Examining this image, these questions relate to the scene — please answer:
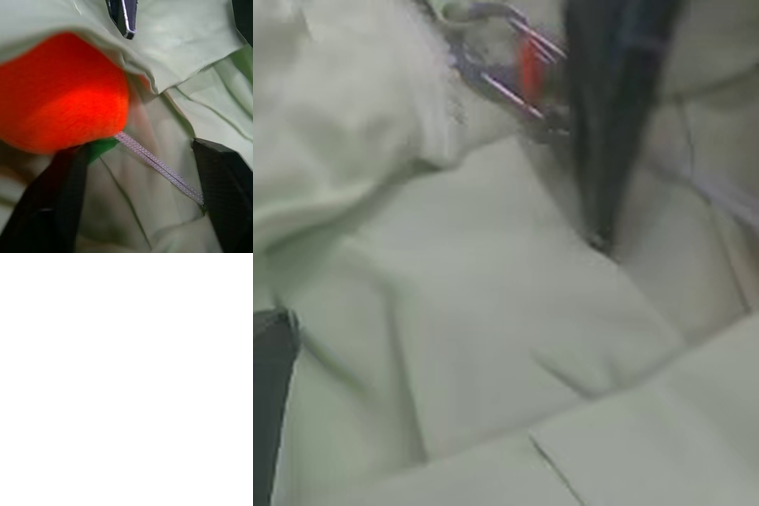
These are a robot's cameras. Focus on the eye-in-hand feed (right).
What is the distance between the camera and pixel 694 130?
156 mm

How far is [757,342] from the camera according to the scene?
0.449 ft

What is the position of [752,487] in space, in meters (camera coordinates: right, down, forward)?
(0.029, 0.027, 0.114)

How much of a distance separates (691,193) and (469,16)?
4.7 cm

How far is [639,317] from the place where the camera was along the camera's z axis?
0.144 metres

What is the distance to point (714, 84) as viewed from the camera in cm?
16.1

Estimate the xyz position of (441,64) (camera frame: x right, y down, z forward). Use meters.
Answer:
(-0.010, -0.029, 0.155)

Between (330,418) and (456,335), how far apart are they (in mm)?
21

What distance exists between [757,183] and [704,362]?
0.102ft

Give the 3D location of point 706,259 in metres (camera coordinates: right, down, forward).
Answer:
(0.029, 0.001, 0.146)

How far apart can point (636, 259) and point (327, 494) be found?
0.195ft

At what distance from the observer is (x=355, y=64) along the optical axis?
0.488 ft

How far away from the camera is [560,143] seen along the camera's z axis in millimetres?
148

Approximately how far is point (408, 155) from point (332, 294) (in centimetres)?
2.2

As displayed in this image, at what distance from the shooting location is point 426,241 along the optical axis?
140 millimetres

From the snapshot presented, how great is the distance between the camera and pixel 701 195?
0.147 meters

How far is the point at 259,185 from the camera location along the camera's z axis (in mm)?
122
